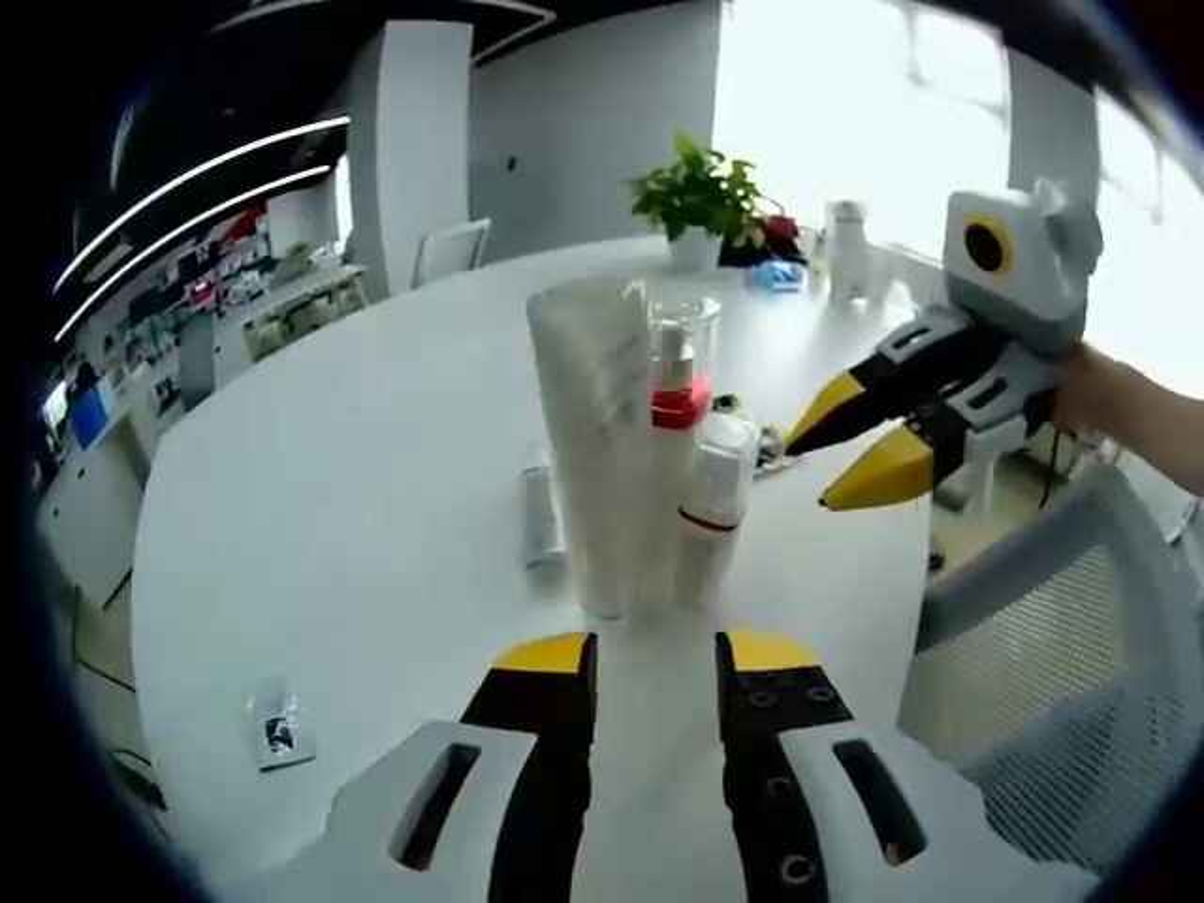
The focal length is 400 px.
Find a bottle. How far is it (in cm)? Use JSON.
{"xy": [708, 516], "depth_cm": 17.0}
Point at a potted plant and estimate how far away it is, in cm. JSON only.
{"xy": [700, 198], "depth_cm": 80.8}
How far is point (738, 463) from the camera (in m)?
0.15
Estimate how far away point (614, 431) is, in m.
0.12
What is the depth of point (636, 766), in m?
0.15
